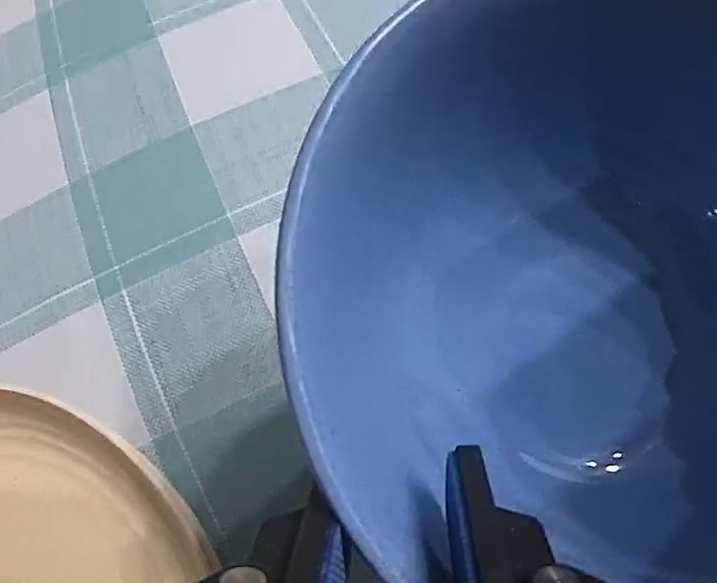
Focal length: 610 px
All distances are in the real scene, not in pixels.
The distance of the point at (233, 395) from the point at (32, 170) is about 0.175m.
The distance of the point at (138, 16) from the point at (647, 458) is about 0.361m.
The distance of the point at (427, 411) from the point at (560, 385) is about 0.050m.
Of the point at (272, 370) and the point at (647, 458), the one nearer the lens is the point at (647, 458).
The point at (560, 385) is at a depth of 0.171m.
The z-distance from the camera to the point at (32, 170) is 0.301m.
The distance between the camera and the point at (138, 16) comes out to 0.337m.
